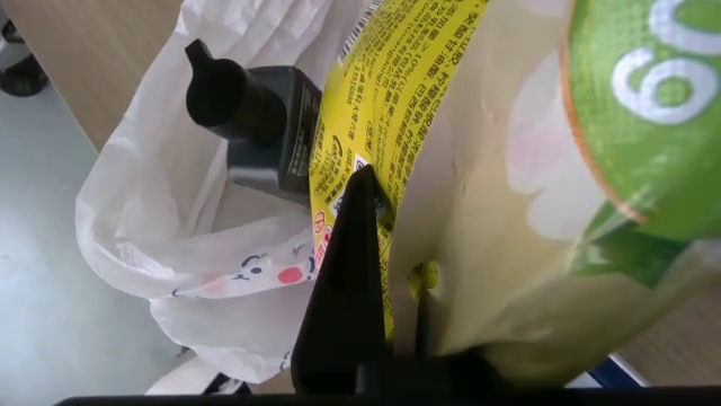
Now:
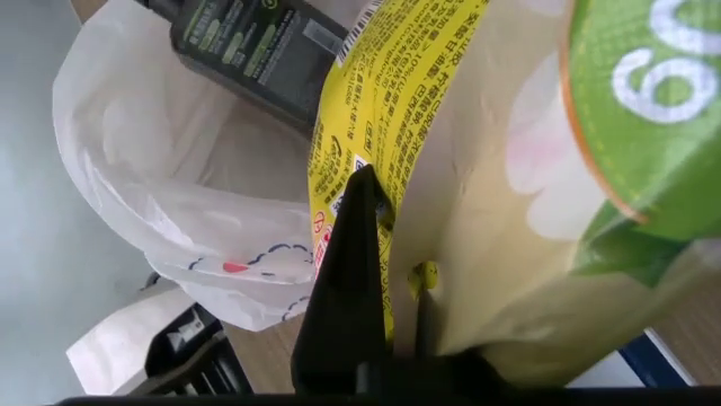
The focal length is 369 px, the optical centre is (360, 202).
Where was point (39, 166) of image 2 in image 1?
[71, 250]
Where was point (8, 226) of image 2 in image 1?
[49, 312]
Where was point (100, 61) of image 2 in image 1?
[117, 174]
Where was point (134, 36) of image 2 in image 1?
[142, 148]
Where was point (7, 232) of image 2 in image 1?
[49, 318]
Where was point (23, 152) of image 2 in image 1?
[54, 240]
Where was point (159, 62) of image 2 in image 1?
[165, 164]
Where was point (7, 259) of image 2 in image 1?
[51, 344]
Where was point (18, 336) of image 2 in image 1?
out of view
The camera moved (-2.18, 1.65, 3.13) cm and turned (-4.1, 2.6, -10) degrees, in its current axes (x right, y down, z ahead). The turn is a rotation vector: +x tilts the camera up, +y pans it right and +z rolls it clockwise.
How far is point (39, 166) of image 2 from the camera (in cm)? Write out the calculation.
Match in image 1: (71, 250)
Lens distortion: small
Without the rotation = (71, 250) rotated by (4.1, -2.6, 10) degrees = (42, 171)
Shift in y = 171 - 166 = 5 px, too small to triangulate
Estimated depth ≈ 122.1 cm
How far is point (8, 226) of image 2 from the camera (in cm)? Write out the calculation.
Match in image 1: (49, 312)
Lens distortion: small
Without the rotation = (49, 312) rotated by (4.1, -2.6, 10) degrees = (11, 230)
Shift in y = 230 - 226 = 4 px, too small to triangulate
Estimated depth ≈ 121.0 cm
